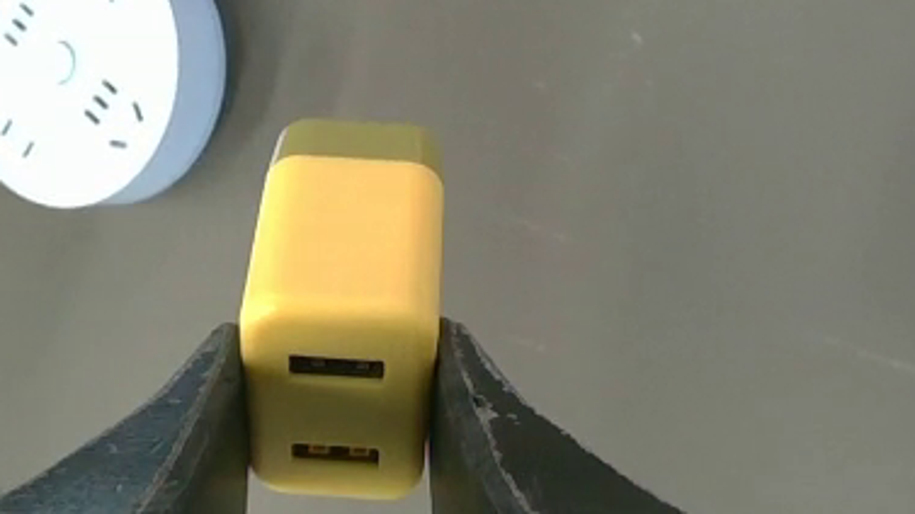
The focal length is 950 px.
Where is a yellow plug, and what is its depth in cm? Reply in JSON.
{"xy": [348, 231], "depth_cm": 13.4}
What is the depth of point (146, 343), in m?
0.376
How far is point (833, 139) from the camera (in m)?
0.294
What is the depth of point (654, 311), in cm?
31.1
